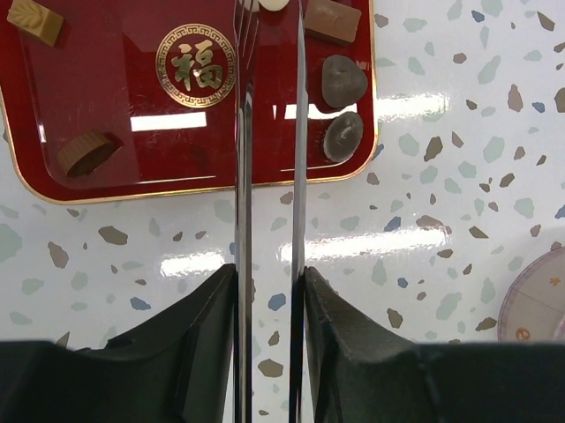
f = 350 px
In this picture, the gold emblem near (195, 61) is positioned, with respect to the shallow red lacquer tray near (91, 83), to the right.
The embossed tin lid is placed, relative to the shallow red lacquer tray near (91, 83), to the right in this shot.
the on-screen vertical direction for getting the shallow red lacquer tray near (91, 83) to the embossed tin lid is down
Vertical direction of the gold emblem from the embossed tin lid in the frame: up
